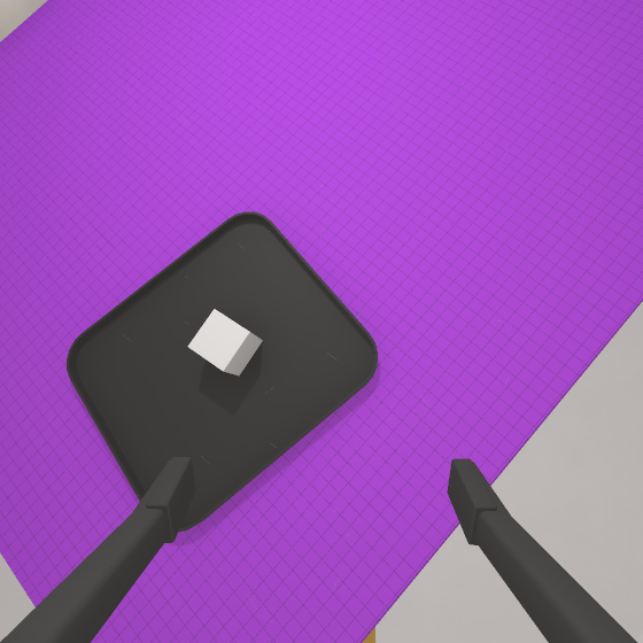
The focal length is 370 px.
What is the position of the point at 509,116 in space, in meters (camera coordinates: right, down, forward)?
(0.199, -0.217, 0.396)

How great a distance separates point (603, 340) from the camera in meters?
0.332

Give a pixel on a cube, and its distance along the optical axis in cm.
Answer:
[225, 343], 32.9 cm

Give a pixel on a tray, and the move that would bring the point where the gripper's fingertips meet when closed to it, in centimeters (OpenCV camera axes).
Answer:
(207, 404), offset (-11.0, 2.9, 23.6)

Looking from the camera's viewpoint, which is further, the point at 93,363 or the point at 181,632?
the point at 93,363

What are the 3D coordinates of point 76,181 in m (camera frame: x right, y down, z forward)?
(-0.293, -0.167, 0.447)

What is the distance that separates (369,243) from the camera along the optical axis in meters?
0.381

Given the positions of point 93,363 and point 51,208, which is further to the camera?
point 51,208

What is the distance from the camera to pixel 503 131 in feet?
1.288

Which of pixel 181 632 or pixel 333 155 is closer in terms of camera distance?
pixel 181 632

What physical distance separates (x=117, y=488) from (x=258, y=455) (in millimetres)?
141

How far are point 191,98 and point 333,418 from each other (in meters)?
0.415

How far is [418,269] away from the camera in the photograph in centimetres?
36.9

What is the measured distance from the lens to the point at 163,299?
39.2cm

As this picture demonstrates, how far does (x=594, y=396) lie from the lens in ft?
2.896

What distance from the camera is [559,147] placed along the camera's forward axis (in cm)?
38.0

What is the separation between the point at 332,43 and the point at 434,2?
12.9 cm

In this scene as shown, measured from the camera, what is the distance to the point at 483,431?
326 millimetres

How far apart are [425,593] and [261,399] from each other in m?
0.770
